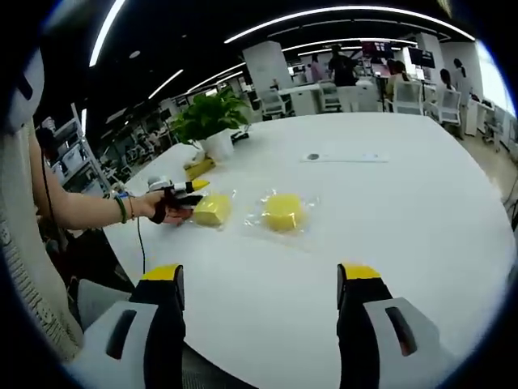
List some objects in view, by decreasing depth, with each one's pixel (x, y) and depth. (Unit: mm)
black computer monitor: [246, 75]; 4694 mm
white office chair: [131, 155]; 4417 mm
black computer monitor: [165, 114]; 4330 mm
white office chair: [272, 104]; 3123 mm
white office chair: [329, 97]; 2535 mm
yellow box: [193, 172]; 697 mm
green potted plant: [208, 120]; 610 mm
yellow sponge in plastic: [213, 210]; 410 mm
yellow sponge in plastic: [282, 211]; 337 mm

